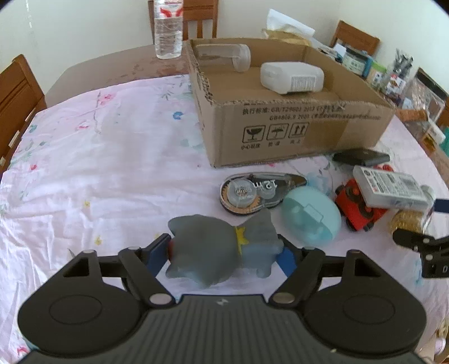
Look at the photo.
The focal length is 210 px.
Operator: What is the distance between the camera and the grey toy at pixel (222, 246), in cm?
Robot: approximately 12.4cm
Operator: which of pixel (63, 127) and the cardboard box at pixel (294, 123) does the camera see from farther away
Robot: pixel (63, 127)
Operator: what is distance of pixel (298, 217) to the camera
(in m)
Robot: approximately 0.165m
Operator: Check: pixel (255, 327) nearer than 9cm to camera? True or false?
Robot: true
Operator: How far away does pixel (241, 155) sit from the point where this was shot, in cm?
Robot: approximately 20.1cm
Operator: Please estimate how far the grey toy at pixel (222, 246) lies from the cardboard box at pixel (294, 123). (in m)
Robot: approximately 0.131m
